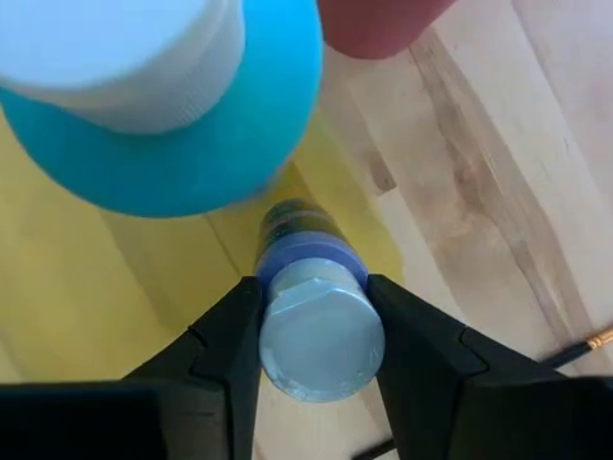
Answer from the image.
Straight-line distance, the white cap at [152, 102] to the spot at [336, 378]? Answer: About 68 millimetres
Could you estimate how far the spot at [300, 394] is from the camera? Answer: About 89 millimetres
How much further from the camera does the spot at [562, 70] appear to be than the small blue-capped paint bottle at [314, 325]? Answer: About 118 millimetres
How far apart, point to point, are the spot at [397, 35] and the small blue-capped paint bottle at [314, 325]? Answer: About 130 millimetres
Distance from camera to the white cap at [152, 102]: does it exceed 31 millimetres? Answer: Yes
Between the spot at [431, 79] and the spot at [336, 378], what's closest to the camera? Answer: The spot at [336, 378]
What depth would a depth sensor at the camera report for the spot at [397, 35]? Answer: About 166 millimetres
